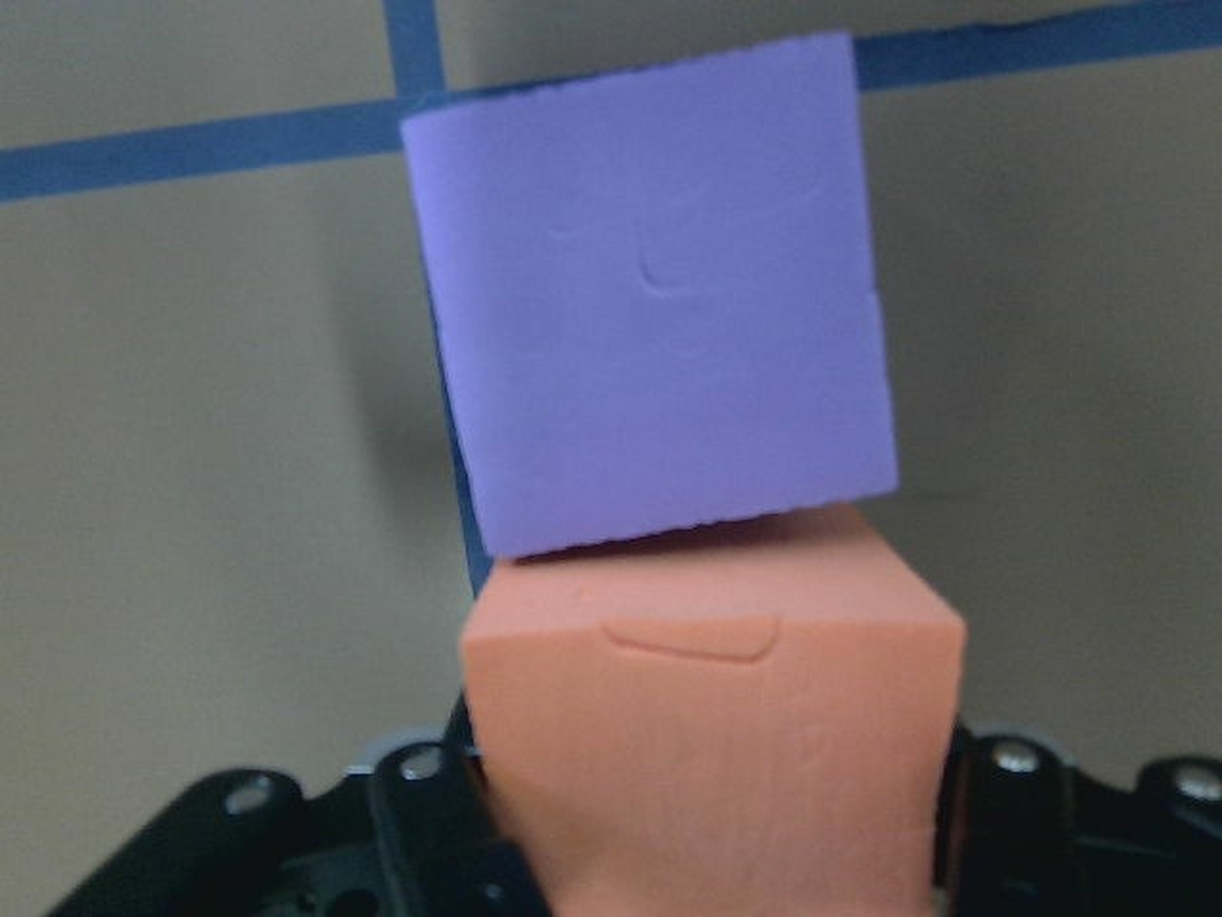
At what distance from the camera does the orange block seen at (715,726) appear?

about 4.1 inches

What's the minimum gripper opening that fits around the purple block seen at (657,287)?

about 2.3 inches

Checking: how far is the orange block seen at (715,726) from the purple block seen at (657,287)?

about 2.2 inches

How far back from the lens is the purple block seen at (657,287)?

about 4.6 inches

